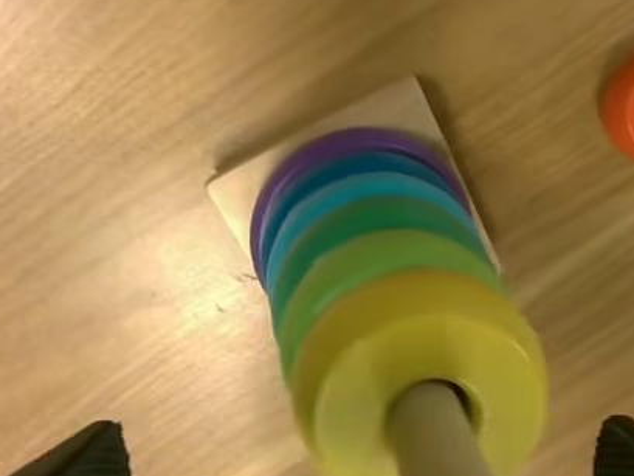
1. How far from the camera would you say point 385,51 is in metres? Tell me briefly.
The depth is 0.224 m.
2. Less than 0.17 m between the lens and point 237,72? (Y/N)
N
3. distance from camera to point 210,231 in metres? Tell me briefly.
Close to 0.243 m.
